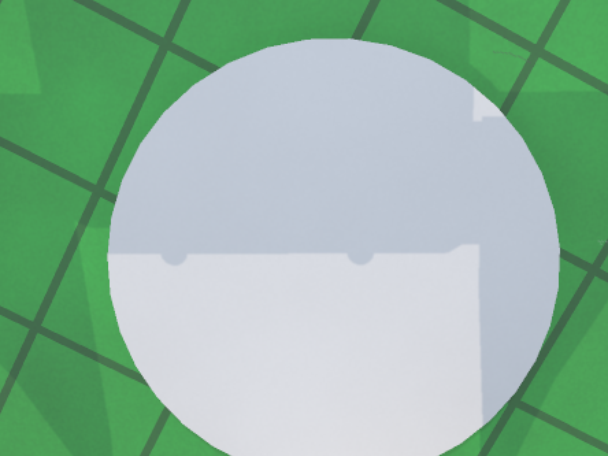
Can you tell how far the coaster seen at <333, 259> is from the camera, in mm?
136 millimeters.
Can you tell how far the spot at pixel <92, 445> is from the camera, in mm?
150 millimeters.
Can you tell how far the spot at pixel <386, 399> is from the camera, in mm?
140 millimeters.
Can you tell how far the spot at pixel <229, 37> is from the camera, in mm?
135 millimeters.
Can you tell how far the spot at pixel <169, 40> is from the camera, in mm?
136 millimeters.
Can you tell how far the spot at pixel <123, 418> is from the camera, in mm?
149 millimeters.
